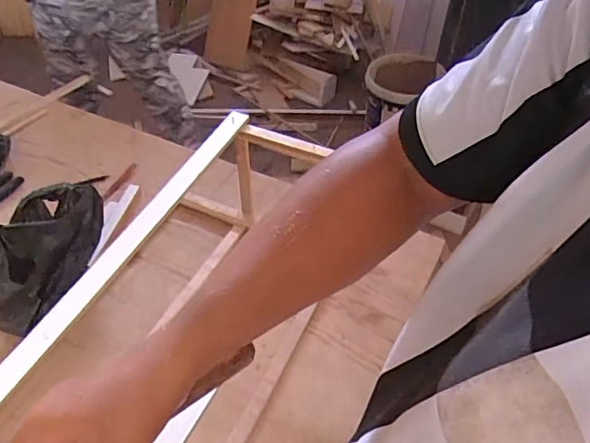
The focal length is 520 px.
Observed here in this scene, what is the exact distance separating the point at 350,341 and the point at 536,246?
1.633 feet

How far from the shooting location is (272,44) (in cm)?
238.0

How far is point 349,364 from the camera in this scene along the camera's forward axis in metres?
0.756

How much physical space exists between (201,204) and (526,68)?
0.723 m

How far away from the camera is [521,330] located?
268 mm

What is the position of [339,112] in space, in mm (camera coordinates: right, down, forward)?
(200, -491, 2343)

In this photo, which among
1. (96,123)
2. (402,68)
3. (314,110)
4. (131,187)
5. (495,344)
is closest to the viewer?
(495,344)

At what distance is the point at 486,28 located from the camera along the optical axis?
6.468ft

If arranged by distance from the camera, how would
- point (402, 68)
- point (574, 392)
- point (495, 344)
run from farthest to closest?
point (402, 68) > point (495, 344) > point (574, 392)

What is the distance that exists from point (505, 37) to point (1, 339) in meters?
0.780

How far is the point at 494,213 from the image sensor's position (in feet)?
1.058

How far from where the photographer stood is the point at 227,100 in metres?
2.532

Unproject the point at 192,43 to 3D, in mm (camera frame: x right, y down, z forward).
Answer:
(-523, -905, 2615)

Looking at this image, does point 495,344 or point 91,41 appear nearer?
point 495,344

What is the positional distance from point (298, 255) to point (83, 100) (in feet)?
6.327

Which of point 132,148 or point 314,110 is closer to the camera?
point 132,148

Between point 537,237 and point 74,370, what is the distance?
682 mm

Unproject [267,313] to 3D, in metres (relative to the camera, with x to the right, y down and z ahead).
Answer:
(-0.020, 0.068, 0.381)

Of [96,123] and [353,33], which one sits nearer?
[96,123]

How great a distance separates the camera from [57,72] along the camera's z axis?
1.790 m

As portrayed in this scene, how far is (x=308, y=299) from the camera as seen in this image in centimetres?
40.0

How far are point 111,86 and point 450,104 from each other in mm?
2028

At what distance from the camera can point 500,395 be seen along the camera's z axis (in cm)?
27.9
